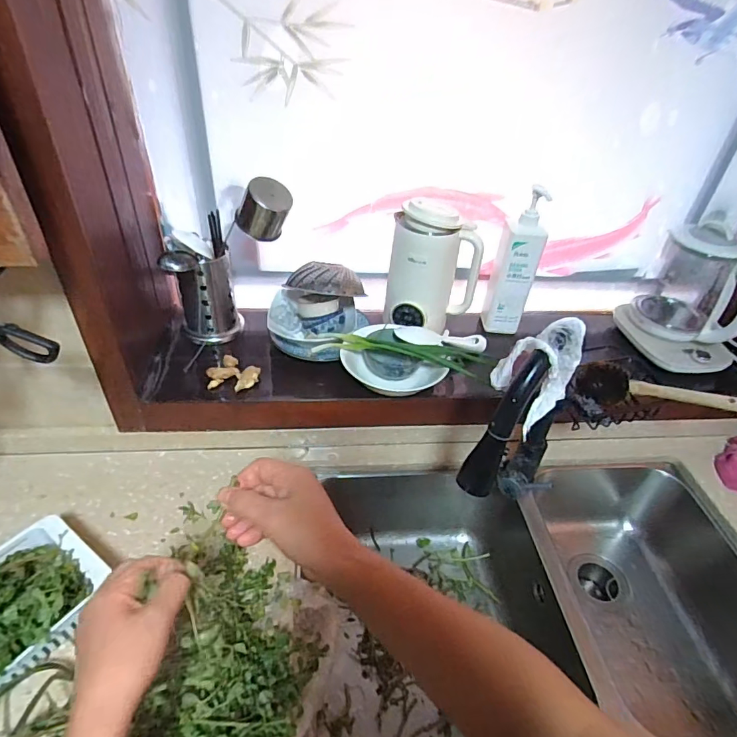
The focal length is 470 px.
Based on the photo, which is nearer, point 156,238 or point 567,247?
point 156,238

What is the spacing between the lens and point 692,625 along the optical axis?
2.630ft

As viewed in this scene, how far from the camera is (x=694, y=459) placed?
2.871ft

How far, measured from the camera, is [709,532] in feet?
2.605

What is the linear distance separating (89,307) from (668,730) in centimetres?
102.7

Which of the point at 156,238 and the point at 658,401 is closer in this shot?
the point at 658,401

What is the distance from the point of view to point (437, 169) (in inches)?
32.65

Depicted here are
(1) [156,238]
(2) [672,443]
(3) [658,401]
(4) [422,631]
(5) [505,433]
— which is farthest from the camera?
(2) [672,443]

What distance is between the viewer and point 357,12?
2.222 ft

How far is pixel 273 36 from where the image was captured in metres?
0.683

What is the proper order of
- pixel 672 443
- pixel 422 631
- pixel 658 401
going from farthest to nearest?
pixel 672 443 > pixel 658 401 > pixel 422 631

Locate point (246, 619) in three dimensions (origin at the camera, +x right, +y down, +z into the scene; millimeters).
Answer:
(-153, 314, 583)

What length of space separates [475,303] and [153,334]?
643mm

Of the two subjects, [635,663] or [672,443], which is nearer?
[635,663]

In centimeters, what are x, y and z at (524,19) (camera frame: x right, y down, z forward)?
(23.3, -51.9, 69.2)

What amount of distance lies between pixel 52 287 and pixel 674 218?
3.447 ft

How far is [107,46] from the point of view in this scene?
2.103 ft

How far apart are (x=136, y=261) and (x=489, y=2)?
0.660 m

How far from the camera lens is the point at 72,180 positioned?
1.790 ft

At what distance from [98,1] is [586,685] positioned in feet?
3.603

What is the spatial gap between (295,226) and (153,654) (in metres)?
0.716

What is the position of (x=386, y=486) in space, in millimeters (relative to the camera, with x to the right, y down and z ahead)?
(37, 246, 973)

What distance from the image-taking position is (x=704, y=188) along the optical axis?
86.7cm
